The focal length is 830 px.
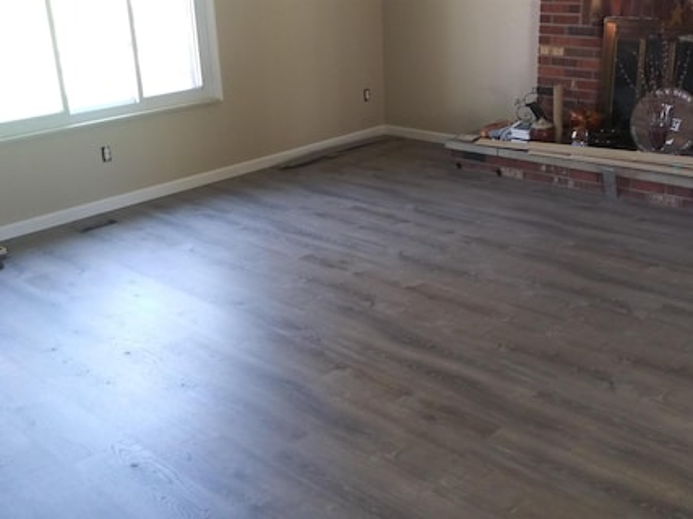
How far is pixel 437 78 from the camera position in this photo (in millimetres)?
6409

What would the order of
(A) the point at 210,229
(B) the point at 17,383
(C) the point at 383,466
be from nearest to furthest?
(C) the point at 383,466, (B) the point at 17,383, (A) the point at 210,229

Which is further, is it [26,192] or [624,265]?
[26,192]

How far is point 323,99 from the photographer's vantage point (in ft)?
20.7

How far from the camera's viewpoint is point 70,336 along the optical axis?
11.5ft

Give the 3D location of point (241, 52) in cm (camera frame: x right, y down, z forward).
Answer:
(-71, -139, 562)

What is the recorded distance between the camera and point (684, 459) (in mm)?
2495

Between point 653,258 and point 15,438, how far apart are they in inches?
116

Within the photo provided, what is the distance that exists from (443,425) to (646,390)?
0.75m

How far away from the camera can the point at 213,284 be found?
3977 millimetres

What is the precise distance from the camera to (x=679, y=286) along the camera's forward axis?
3708 mm

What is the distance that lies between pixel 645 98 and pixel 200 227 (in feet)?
9.13

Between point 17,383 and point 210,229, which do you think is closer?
point 17,383

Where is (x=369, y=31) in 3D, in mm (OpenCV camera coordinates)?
(179, -1787, 6525)

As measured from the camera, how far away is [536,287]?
12.4ft

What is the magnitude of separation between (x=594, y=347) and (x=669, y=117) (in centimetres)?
231

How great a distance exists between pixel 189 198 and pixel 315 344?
2.32 m

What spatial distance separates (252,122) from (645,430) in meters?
3.88

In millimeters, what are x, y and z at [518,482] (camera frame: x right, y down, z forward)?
(504, 653, 2428)

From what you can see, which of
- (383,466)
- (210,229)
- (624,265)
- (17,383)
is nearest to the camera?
(383,466)

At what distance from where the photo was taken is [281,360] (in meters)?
3.21

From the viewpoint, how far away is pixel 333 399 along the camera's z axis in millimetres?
2916

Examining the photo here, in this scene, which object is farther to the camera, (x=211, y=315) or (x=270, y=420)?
(x=211, y=315)
